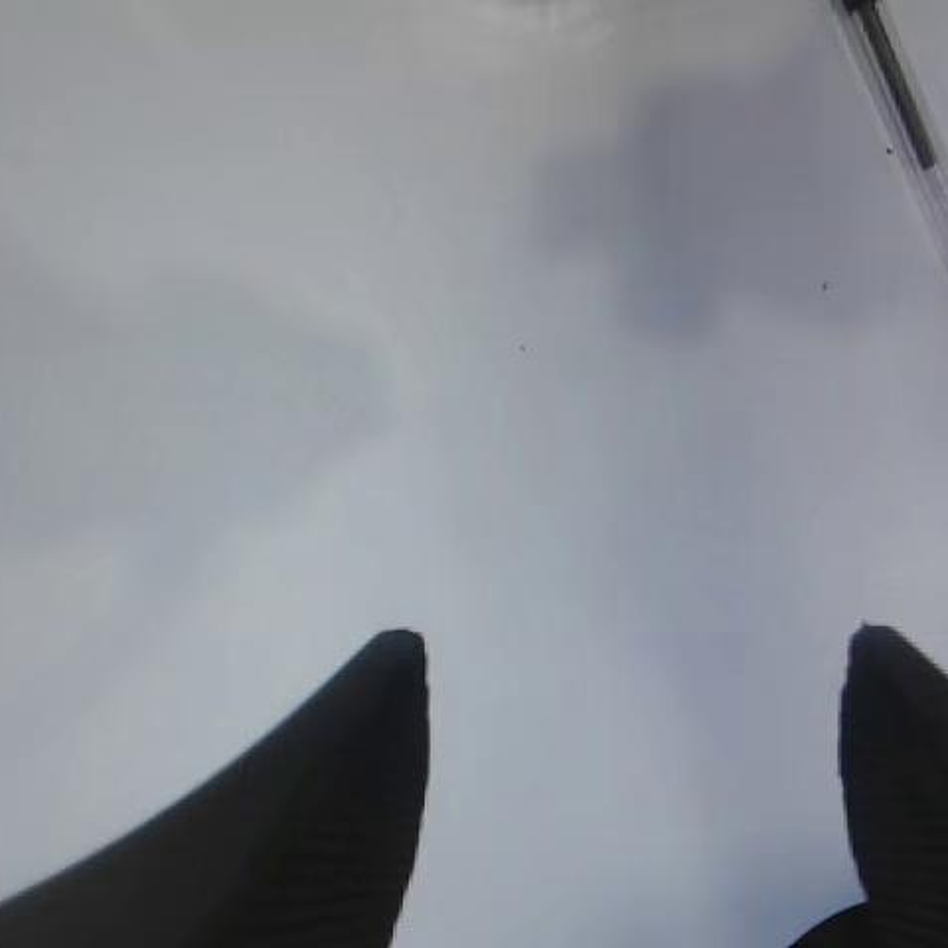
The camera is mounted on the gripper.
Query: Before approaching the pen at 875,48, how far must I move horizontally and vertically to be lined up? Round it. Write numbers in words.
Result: right: seven centimetres, up: eight centimetres
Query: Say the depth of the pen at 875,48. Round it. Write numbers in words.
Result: twenty-six centimetres
